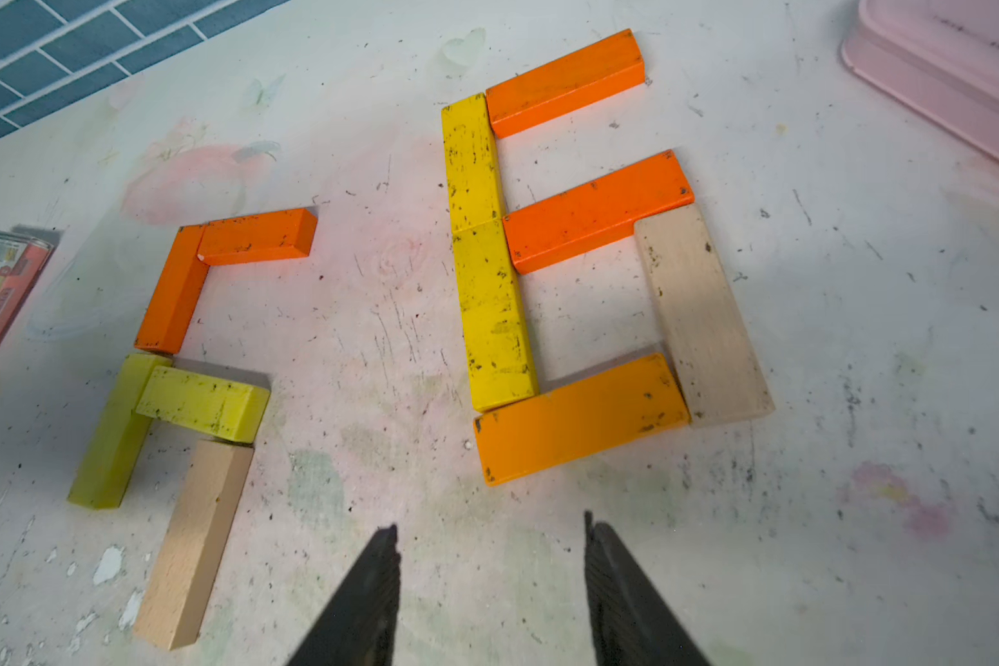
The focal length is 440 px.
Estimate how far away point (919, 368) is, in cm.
16.1
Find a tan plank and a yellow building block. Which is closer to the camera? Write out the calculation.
Tan plank: pixel (708, 343), depth: about 17.6 cm
Yellow building block: pixel (214, 405), depth: about 25.5 cm
Depths: 17.6 < 25.5
Answer: tan plank
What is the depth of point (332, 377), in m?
0.251
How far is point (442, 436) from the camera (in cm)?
21.5
